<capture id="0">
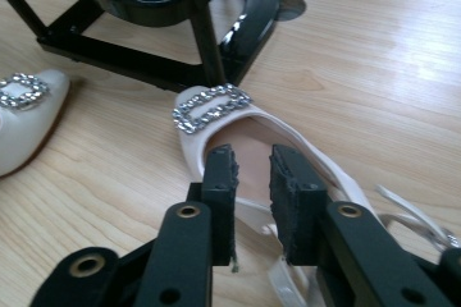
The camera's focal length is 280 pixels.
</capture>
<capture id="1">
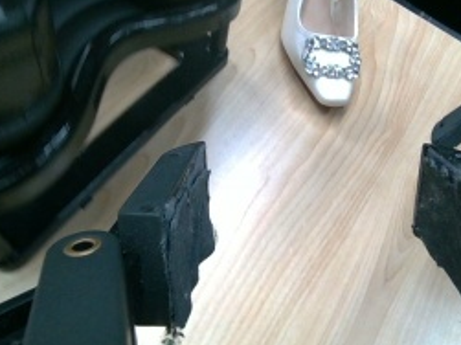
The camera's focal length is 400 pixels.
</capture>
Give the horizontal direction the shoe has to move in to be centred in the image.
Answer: left
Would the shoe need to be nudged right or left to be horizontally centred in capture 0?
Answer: right
